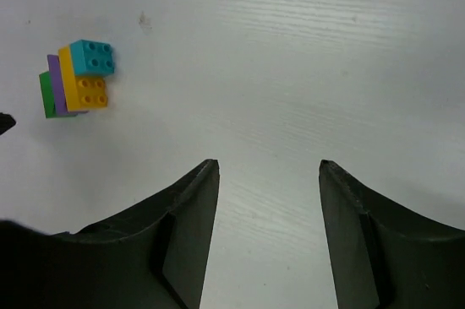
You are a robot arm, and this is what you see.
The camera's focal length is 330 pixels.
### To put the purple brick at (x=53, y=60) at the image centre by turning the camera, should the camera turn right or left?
left

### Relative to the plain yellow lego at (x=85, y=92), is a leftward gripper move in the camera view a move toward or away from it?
toward

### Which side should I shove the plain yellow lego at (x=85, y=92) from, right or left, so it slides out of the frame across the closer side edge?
right

